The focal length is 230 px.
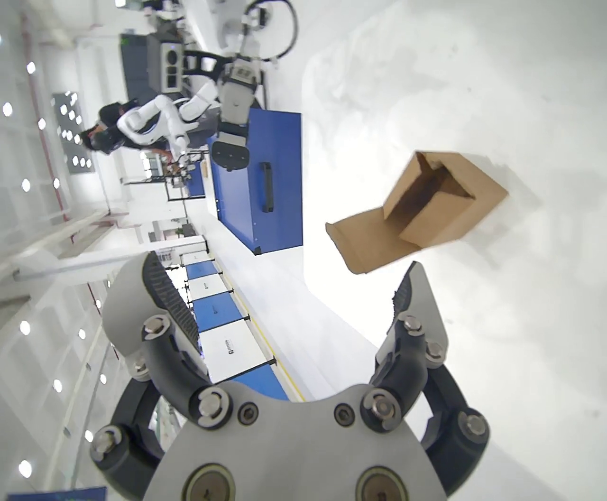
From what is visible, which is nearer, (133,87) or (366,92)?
(366,92)

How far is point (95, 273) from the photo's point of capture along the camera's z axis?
6.61 metres

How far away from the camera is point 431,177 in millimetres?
260

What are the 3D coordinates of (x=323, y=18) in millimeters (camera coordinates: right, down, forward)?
(174, -1508, 1343)

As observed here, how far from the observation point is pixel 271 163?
24.63 inches

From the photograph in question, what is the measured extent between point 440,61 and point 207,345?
455.3cm

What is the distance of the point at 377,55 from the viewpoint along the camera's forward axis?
0.34 m

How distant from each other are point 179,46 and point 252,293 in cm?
411.9

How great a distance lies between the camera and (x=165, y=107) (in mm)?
1729

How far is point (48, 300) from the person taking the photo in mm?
5416

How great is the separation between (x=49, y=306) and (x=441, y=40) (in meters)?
8.38

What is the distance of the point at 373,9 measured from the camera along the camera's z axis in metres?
1.04

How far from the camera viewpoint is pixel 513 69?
208 mm

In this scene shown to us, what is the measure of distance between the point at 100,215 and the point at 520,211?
383.84 inches

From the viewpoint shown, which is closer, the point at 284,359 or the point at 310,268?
the point at 310,268

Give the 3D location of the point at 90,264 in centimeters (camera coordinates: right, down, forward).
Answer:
(-608.8, 23.2, 646.9)

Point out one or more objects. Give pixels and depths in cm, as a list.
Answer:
- white table (473, 71): 24.1 cm
- carton (441, 208): 22.3 cm

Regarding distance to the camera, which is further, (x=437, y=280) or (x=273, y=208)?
(x=273, y=208)
